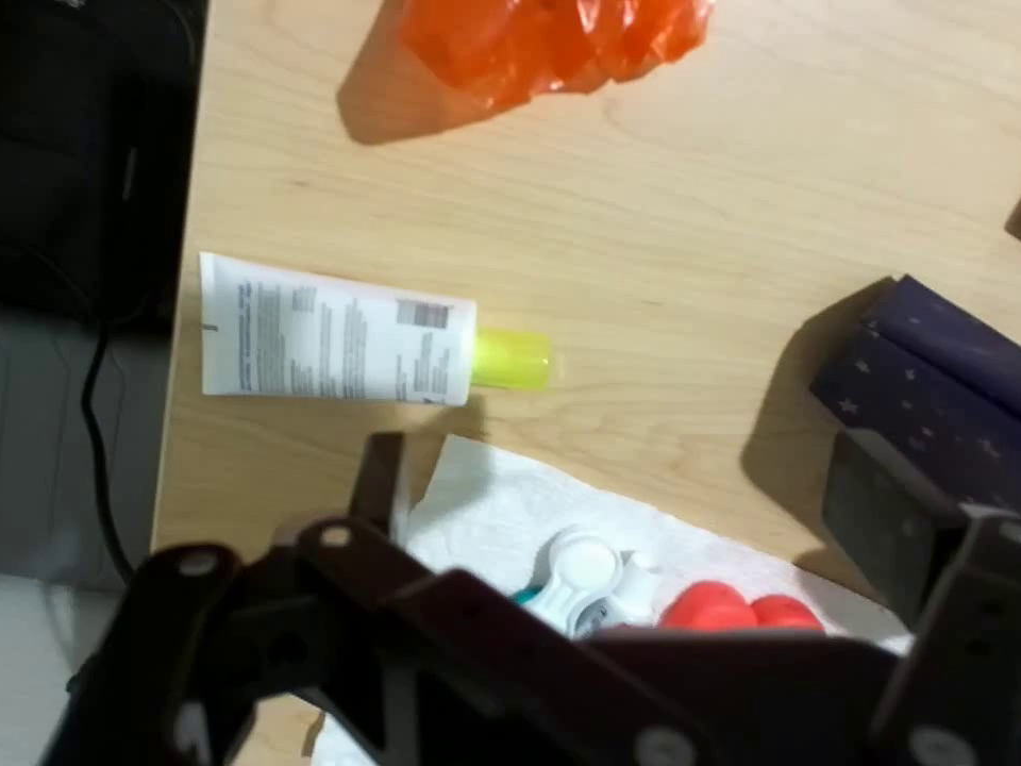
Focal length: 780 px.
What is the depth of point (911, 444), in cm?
27.6
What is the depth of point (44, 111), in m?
0.72
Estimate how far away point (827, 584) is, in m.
0.36
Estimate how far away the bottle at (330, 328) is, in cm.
28.3
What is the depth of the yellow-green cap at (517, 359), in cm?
28.4
